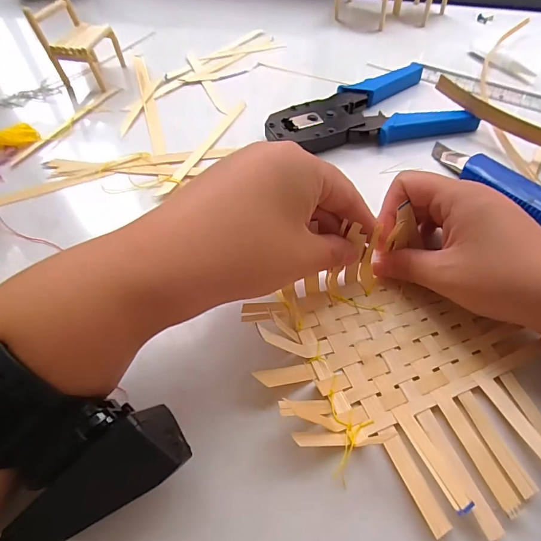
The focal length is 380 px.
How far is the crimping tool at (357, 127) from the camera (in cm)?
35.7
